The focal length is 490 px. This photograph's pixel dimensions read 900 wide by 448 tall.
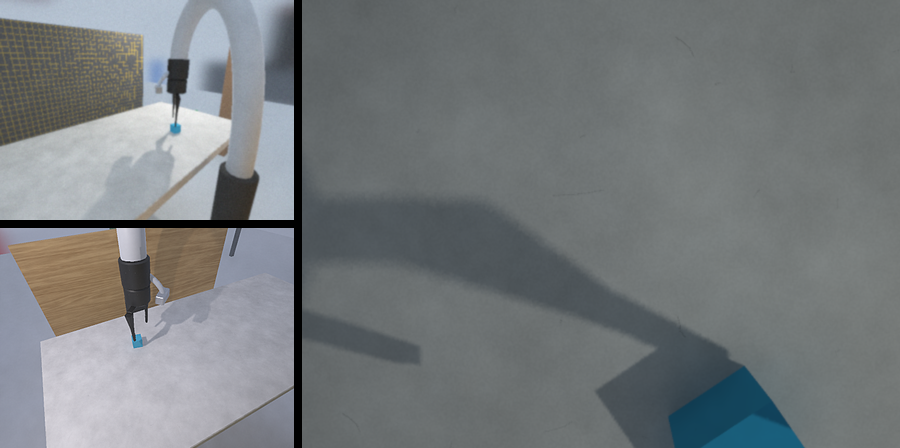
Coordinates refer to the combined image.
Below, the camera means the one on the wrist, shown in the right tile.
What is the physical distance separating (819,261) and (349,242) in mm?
158

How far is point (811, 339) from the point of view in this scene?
0.529ft

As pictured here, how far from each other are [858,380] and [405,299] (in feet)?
0.506

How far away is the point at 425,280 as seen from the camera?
0.167 meters

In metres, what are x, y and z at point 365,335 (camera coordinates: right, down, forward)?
(-0.081, 0.038, 0.168)

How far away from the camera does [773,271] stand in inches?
6.35

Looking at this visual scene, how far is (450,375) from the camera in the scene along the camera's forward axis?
16.7 cm

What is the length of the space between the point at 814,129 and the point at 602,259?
0.268 feet

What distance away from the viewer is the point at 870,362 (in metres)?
0.160

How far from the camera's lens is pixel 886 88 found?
15.8 cm

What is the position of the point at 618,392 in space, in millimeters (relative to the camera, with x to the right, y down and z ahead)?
(6, 57, 165)

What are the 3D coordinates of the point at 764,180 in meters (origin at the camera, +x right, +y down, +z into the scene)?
(0.054, -0.014, 0.161)

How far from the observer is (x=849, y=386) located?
0.528 feet

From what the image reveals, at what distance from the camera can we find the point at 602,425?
16.5 centimetres

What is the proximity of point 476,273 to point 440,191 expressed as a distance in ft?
0.098

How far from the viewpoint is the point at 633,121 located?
0.533 ft
